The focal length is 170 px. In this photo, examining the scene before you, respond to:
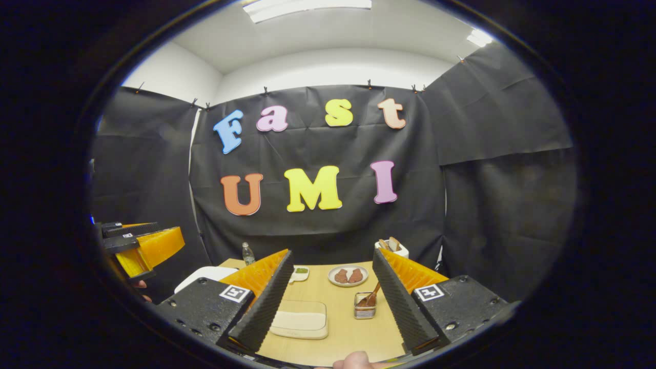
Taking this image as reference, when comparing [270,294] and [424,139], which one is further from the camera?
[424,139]

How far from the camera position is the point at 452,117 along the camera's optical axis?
776 millimetres

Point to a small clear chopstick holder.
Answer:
(364, 305)

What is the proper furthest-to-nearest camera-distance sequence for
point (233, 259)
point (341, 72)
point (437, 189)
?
point (341, 72), point (437, 189), point (233, 259)

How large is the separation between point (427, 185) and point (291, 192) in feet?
3.068

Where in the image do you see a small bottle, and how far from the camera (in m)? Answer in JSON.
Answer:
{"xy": [247, 252], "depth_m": 0.713}

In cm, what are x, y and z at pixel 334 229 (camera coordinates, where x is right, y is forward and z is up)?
(3.4, 100.8, -29.5)

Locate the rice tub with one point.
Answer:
[300,318]

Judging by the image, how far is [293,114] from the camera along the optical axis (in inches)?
41.48

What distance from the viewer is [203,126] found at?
2.931ft

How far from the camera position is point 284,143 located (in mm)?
1045

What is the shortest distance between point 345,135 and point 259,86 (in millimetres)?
914

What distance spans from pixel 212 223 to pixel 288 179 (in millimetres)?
648

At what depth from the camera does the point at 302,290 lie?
0.604 m

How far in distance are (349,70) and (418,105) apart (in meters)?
0.740

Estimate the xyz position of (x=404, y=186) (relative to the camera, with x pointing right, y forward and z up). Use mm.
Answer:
(514, 1040, 13)

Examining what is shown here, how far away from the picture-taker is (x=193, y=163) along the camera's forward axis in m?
0.860

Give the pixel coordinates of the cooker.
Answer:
(205, 276)

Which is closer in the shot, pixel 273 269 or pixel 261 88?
pixel 273 269

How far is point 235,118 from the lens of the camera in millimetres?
987

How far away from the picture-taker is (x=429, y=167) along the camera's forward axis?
1021 millimetres
